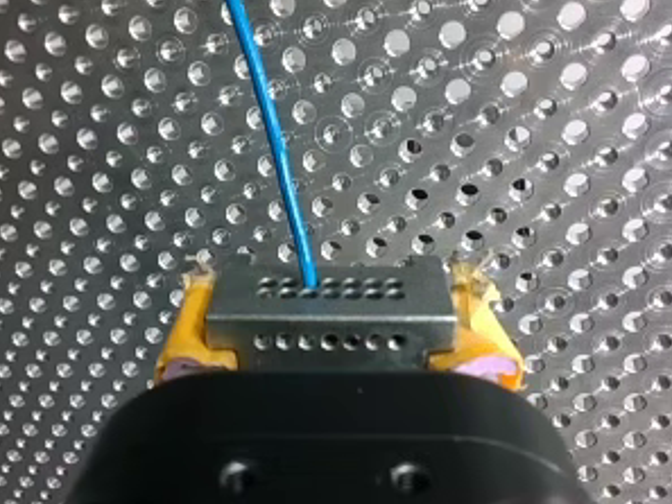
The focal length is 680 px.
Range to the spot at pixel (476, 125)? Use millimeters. The camera is 256 mm from the spot at pixel (476, 125).
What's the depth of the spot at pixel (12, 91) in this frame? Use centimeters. It's about 29.5 cm away.
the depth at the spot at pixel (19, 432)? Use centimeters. It's 39.6 cm away.
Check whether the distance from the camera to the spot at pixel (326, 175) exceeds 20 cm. yes
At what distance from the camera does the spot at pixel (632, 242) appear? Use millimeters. Estimated at 262 mm.
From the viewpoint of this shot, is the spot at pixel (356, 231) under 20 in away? yes
